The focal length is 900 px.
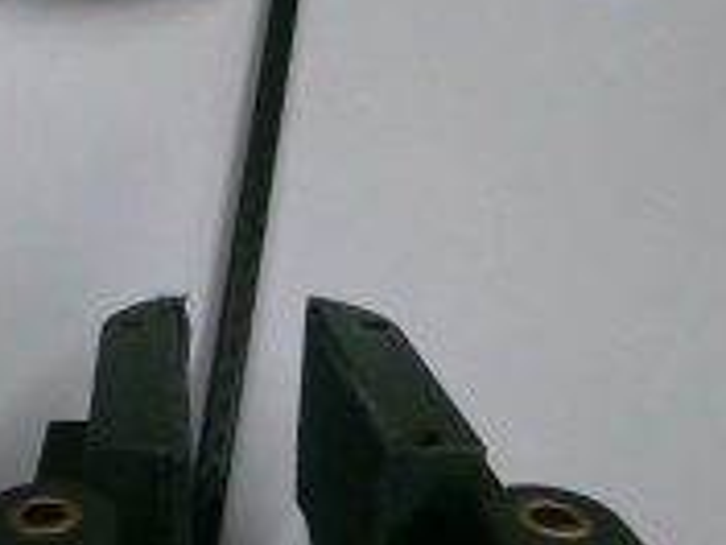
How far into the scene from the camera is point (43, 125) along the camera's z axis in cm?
15.1

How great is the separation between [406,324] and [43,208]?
6.2cm

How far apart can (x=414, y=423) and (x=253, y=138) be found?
0.305ft

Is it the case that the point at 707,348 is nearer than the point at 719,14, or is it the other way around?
the point at 707,348

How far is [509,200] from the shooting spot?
0.560 feet

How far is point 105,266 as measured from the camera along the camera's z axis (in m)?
0.138

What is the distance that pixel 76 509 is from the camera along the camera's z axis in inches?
2.54

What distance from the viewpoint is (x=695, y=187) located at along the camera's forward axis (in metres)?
0.186

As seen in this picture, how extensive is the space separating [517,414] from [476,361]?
1.0 cm

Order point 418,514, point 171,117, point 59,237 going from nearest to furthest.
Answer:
point 418,514 < point 59,237 < point 171,117

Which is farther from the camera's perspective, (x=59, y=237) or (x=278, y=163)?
(x=278, y=163)

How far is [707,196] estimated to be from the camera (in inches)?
7.32

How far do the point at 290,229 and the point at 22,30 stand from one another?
0.065 metres

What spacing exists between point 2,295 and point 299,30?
8.5 centimetres

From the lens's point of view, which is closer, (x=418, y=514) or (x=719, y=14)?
(x=418, y=514)

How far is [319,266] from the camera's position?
150 mm

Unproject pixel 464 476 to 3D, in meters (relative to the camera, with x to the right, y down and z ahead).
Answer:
(0.008, 0.017, 0.075)

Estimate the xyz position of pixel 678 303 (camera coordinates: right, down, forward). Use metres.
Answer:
(0.052, 0.006, 0.167)

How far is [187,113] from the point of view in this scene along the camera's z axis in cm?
16.2

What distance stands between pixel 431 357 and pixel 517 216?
0.037 metres

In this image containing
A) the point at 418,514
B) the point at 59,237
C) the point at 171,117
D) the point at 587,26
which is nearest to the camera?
the point at 418,514

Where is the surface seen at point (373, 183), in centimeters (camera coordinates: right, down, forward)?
(0.1, -1.6, 16.5)

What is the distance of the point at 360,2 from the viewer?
0.636 feet
